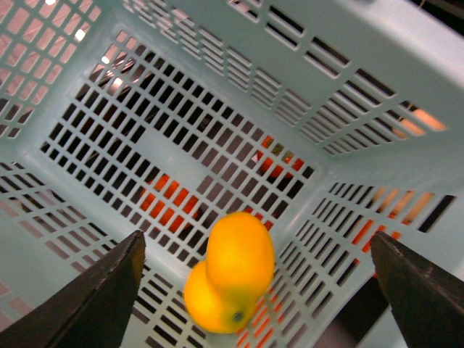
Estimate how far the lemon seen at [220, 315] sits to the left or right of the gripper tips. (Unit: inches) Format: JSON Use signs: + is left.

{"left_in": 0.7}

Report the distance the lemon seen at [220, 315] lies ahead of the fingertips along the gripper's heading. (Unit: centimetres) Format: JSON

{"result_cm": 7.8}

